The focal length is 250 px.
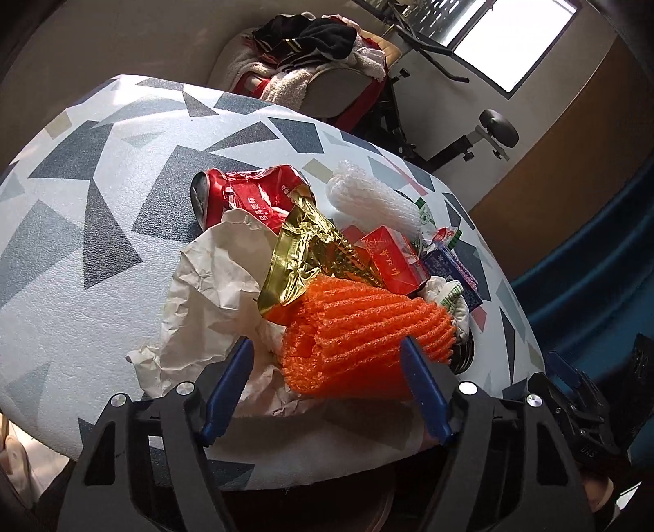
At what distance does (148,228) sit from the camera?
0.568 feet

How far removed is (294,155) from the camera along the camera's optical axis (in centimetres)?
34.0

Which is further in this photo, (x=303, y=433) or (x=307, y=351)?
(x=303, y=433)

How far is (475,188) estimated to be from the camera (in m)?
1.075

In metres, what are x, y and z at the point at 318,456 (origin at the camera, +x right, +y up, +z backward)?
(-0.005, -0.128, -0.142)

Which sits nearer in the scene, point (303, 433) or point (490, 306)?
point (303, 433)

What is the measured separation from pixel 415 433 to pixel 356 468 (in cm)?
6.6

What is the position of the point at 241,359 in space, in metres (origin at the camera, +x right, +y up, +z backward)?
(-0.034, -0.036, -0.095)

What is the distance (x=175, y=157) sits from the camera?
0.753 ft

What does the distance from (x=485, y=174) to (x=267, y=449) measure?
4.461ft

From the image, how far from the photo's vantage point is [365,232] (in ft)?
0.920

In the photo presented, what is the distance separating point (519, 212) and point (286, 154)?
715 millimetres

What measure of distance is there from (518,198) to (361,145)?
530mm

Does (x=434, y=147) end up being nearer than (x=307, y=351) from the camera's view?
No

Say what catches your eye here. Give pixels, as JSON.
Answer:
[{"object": "worktop", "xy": [61, 286]}, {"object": "orange foam net", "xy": [368, 335]}]

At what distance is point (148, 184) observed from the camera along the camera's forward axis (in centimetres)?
19.4

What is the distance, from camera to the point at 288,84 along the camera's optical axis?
0.616m

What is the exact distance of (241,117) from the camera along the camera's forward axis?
1.131 ft
